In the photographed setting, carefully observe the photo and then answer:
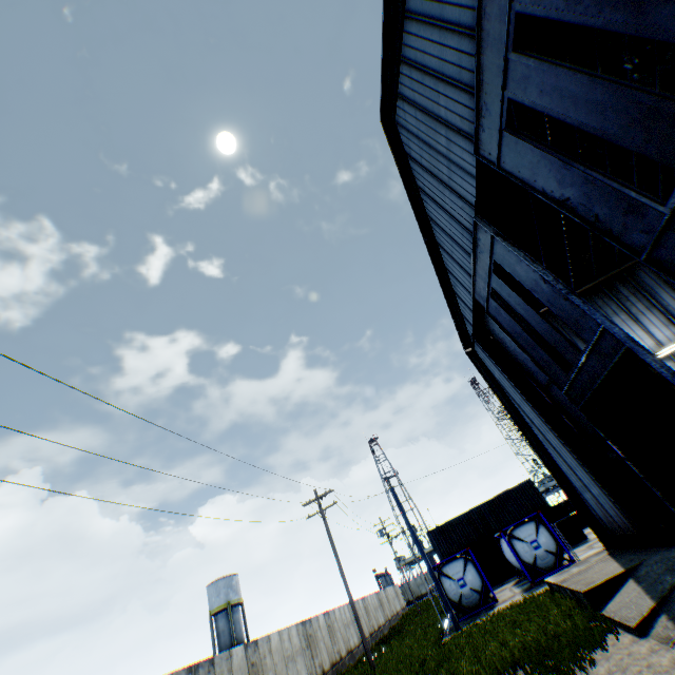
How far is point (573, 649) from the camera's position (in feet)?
27.9

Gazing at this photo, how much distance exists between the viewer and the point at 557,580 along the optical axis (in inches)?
560

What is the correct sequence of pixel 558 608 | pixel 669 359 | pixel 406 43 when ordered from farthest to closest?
pixel 669 359 > pixel 558 608 > pixel 406 43

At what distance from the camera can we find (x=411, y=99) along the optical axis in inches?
476

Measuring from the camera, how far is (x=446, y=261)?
16719mm

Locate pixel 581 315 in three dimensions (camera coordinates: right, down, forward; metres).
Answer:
(6.73, -0.60, 9.30)

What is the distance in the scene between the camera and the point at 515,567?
25.9 m

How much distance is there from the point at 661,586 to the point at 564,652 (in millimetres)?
3052

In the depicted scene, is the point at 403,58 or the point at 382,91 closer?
the point at 403,58

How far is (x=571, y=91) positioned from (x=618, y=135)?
4.18 feet

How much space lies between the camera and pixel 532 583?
20203 mm

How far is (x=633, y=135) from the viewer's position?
5.75 metres

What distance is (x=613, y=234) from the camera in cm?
708

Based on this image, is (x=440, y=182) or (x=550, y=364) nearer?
(x=550, y=364)

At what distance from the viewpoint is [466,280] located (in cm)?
1565

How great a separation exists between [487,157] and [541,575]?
962 inches

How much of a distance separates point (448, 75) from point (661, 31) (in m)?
5.98

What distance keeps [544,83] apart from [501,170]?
256 centimetres

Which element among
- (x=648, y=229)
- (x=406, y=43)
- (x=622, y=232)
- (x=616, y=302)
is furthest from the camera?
(x=616, y=302)

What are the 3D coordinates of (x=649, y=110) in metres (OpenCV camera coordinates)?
(4.94, -3.60, 5.35)

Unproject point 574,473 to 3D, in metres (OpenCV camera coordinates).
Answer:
(10.82, 6.19, 15.42)

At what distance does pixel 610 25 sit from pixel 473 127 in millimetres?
4685

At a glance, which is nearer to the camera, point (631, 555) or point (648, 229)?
point (648, 229)
